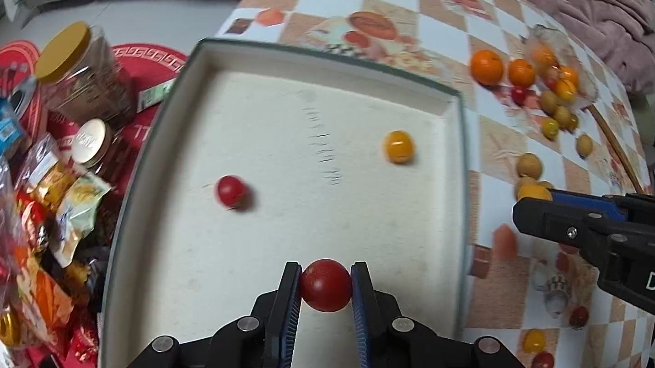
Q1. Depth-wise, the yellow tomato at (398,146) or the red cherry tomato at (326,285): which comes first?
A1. the red cherry tomato

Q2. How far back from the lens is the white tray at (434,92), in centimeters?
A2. 20.2 cm

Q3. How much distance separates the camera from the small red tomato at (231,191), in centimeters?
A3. 16.5 cm

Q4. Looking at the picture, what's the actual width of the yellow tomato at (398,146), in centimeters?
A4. 2.3 cm

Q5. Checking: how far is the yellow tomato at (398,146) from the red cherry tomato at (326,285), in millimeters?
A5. 119 mm

